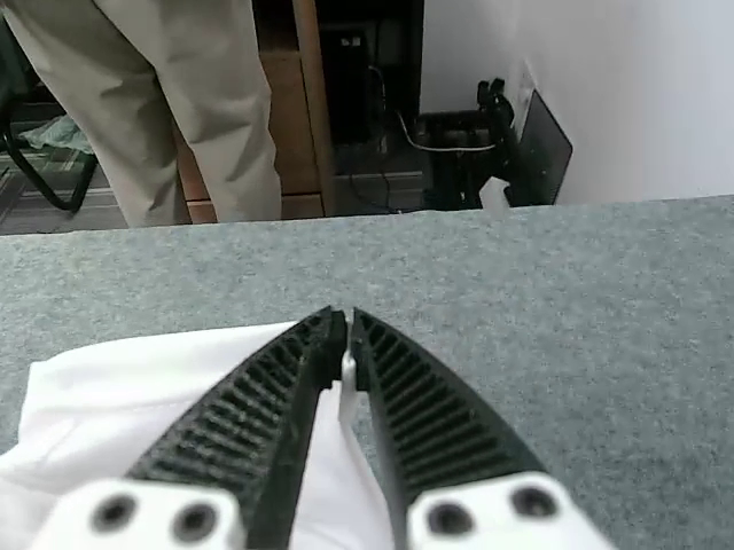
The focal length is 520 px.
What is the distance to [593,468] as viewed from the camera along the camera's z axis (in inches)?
15.89

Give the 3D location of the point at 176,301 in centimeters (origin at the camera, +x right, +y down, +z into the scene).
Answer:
(-19.8, 3.7, 55.9)

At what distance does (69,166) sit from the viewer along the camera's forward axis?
186.4 cm

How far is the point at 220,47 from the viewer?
88.7 cm

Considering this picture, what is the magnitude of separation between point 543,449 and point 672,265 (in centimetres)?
25.3

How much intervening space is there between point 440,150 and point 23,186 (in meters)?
1.445

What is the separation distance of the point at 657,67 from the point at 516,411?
678mm

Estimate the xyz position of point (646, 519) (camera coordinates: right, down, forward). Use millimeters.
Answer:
(207, 183, 377)

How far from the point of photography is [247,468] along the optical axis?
0.087m

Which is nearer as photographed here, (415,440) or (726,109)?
(415,440)

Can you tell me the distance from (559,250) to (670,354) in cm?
14.7

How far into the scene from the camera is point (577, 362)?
467mm

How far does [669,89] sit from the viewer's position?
0.806 metres

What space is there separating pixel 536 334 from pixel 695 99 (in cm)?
50.7

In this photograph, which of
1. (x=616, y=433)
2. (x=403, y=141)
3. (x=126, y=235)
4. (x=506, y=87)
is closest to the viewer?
(x=616, y=433)

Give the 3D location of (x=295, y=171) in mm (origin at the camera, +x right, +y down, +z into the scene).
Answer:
(-170, -251, 1355)

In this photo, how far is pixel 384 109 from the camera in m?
1.788

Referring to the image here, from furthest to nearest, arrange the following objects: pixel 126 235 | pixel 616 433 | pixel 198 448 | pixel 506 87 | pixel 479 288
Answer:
pixel 506 87 → pixel 126 235 → pixel 479 288 → pixel 616 433 → pixel 198 448

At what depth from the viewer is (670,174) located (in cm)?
83.7

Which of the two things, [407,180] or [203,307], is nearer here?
[203,307]

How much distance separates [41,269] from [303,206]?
2.871 feet

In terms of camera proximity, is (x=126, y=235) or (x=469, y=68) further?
(x=469, y=68)

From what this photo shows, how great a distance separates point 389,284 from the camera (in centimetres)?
54.5
